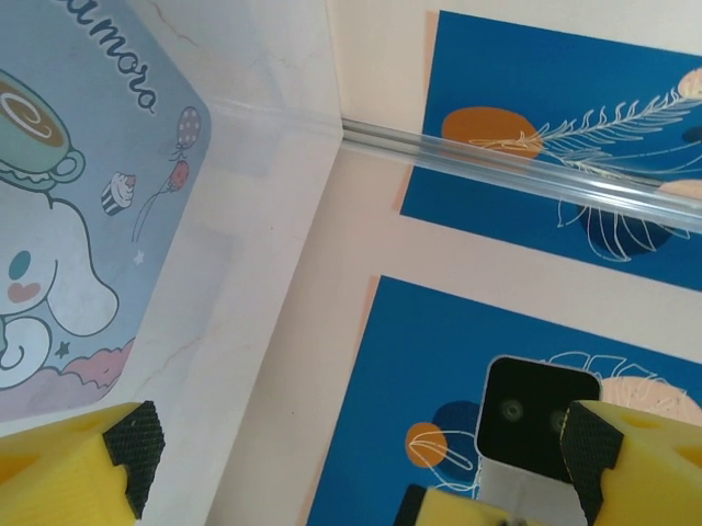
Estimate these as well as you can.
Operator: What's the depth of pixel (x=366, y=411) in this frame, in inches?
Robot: 25.1 inches.
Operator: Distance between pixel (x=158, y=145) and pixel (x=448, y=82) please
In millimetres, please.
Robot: 539 millimetres.
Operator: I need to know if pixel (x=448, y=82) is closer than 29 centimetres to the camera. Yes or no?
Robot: No.
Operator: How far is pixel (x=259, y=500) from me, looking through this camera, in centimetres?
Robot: 60.7 centimetres.
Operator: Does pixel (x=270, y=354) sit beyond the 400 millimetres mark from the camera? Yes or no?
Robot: Yes.
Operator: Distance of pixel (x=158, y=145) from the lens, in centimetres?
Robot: 15.8 centimetres.
